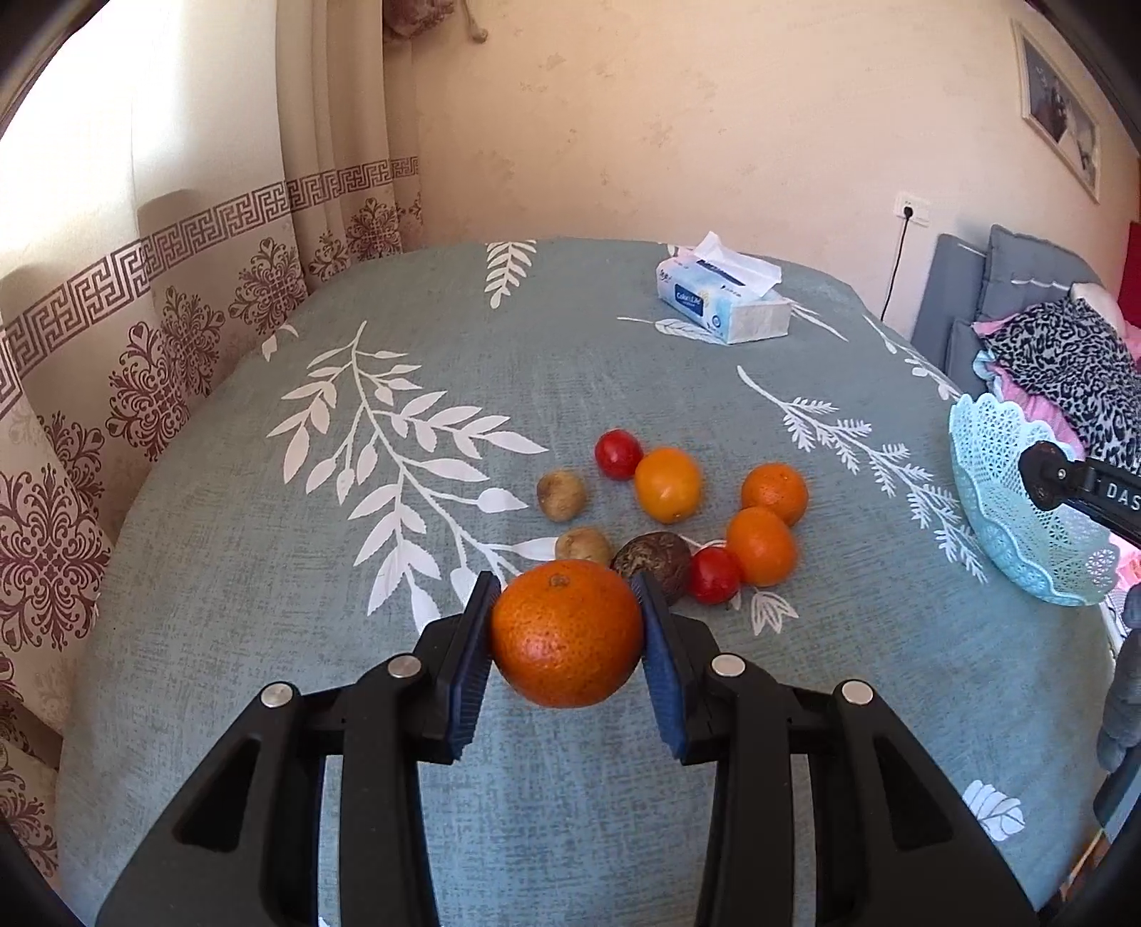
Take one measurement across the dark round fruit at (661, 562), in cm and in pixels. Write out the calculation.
True size ≈ 3.2 cm
Opposite edges: (627, 543), (689, 578)
Size in the image = √((689 − 627)² + (578 − 543)²) = 71 px
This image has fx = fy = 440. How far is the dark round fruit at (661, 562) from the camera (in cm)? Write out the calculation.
Distance from the camera = focal length × true size / size in the image = 440 × 3.2 / 71 = 19.8 cm
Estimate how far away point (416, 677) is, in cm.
7.1
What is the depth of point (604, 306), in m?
0.429
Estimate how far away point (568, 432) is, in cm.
29.2
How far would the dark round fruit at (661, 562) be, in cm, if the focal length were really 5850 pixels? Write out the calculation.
Distance from the camera = focal length × true size / size in the image = 5850 × 3.2 / 71 = 263.7 cm
